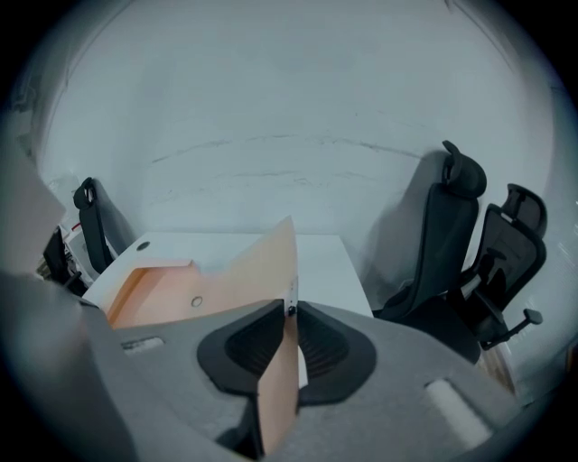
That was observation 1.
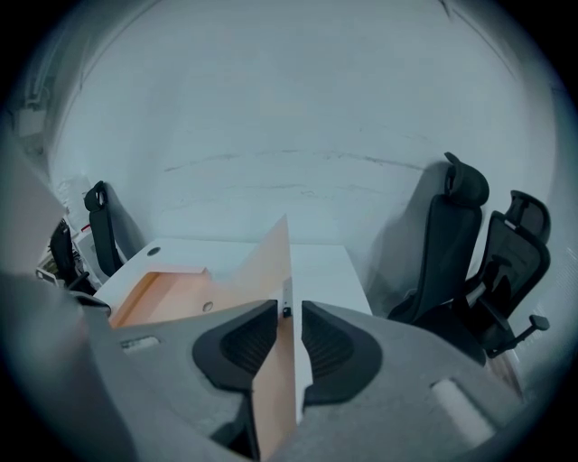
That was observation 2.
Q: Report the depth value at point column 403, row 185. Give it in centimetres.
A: 38.6 cm
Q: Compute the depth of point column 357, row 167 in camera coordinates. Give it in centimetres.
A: 37.8 cm
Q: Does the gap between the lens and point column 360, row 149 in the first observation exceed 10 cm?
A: yep
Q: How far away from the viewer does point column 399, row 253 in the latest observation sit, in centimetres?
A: 51.6 cm
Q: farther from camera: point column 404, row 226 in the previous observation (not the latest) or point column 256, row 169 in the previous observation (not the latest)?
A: point column 404, row 226 in the previous observation (not the latest)
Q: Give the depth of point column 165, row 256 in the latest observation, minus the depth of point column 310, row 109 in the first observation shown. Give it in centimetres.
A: 12.9 cm
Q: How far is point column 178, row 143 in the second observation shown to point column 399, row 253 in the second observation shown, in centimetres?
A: 100.0 cm
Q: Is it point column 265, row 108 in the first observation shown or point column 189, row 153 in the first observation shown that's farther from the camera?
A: point column 189, row 153 in the first observation shown
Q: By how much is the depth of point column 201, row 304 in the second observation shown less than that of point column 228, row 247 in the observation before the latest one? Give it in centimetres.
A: 15.5 cm
